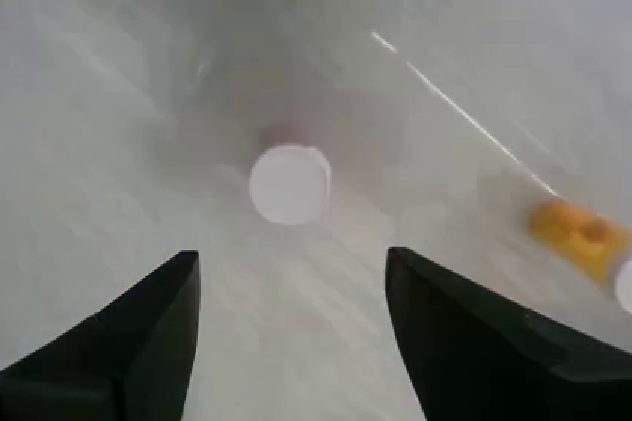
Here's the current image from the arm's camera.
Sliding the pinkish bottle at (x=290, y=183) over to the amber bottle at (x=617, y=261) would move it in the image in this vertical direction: down.
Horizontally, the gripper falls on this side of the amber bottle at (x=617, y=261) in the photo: left
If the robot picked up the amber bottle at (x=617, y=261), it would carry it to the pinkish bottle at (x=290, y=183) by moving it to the left in the frame.
